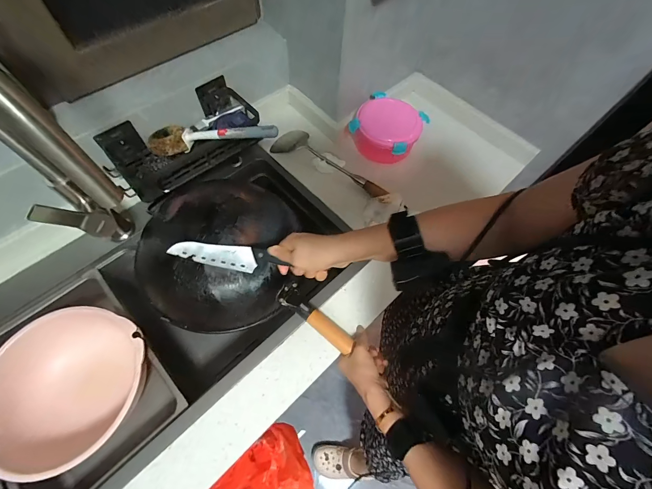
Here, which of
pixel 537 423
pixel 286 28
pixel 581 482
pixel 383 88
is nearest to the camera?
pixel 581 482

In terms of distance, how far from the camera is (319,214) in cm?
68.1

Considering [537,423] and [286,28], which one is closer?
[537,423]

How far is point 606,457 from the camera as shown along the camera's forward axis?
0.541 ft

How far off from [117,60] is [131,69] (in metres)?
0.029

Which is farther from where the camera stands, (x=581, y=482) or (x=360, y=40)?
(x=360, y=40)

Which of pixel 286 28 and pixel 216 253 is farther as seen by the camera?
pixel 286 28

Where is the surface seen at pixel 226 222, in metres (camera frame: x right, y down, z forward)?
(-0.171, -0.038, 0.509)

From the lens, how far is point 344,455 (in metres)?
1.071

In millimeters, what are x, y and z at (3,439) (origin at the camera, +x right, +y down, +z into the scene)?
(-535, 324, 490)

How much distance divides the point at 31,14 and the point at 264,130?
1.230 ft

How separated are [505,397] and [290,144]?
672 millimetres

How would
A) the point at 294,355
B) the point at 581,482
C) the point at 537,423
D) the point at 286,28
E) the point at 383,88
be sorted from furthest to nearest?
the point at 383,88 > the point at 286,28 > the point at 294,355 > the point at 537,423 > the point at 581,482

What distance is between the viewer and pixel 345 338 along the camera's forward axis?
0.532 metres

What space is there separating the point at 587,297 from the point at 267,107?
0.746 meters

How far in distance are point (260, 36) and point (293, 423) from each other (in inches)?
50.26

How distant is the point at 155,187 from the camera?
0.604 meters

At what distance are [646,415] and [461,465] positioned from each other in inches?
10.41

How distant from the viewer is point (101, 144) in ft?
1.869

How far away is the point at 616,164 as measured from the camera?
22.4 cm

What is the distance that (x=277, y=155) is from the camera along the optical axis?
0.727 meters

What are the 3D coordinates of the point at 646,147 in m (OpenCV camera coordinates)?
(0.232, -0.070, 0.214)

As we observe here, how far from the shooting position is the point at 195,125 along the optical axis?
2.218 feet
